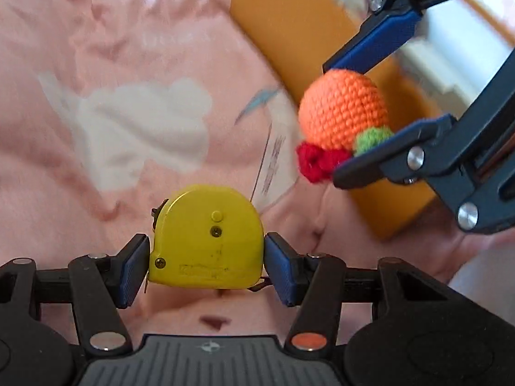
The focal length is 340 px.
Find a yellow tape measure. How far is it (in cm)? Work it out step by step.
Location: (208, 239)
Edges: (204, 288), (209, 184)
Apparent size = √((209 - 204)² + (288 - 184)²) = 104 px
Real size ≈ 4.7 cm
Distance from the camera = focal length × real size / apparent size = 340 × 4.7 / 104 = 15.4 cm
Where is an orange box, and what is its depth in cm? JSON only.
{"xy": [282, 8], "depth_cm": 26.4}
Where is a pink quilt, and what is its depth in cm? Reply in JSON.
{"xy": [2, 110], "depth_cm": 16.1}
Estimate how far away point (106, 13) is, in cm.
33.0
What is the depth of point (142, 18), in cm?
32.5
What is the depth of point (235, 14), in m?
0.359
